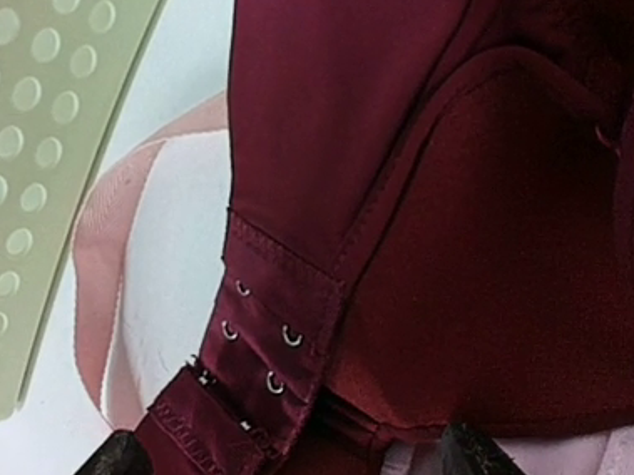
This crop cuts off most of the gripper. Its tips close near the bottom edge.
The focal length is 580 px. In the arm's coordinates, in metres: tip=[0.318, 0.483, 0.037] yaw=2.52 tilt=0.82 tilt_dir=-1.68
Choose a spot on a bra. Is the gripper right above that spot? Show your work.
Bra: at (439, 101)
Where the gripper would land: (323, 441)
Gap right in the picture ~ 0.029 m
Gap up in the picture ~ 0.061 m
Picture right, in the arm's axes = (cos(yaw), sin(yaw)) = (cos(2.52), sin(2.52)) = (-0.813, 0.582)
Picture up, in the arm's axes = (-sin(yaw), cos(yaw)) = (-0.582, -0.813)
Move = gap right * picture right + gap up * picture up = 0.029 * (-0.813, 0.582) + 0.061 * (-0.582, -0.813) = (-0.059, -0.033) m
Goal = tip + move = (0.318, 0.483) + (-0.059, -0.033) = (0.259, 0.450) m
Distance to move = sqrt((-0.059)**2 + (-0.033)**2) = 0.068 m
Lined up (within 0.02 m)? 0.068 >= 0.02, so no
